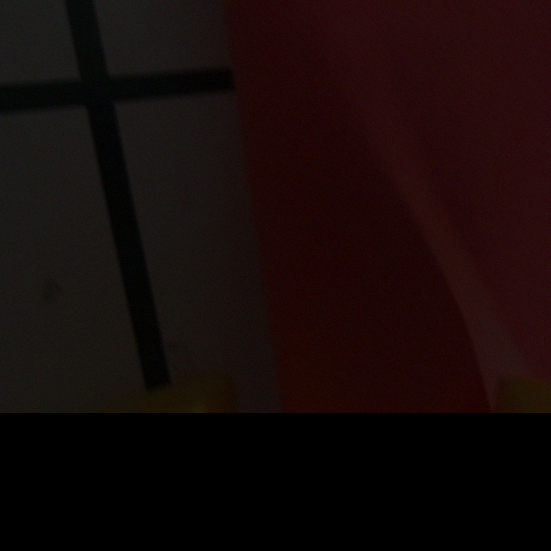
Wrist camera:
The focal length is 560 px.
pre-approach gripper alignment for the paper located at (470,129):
right 0.8 in, up 1.4 in
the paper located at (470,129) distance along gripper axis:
1.4 in
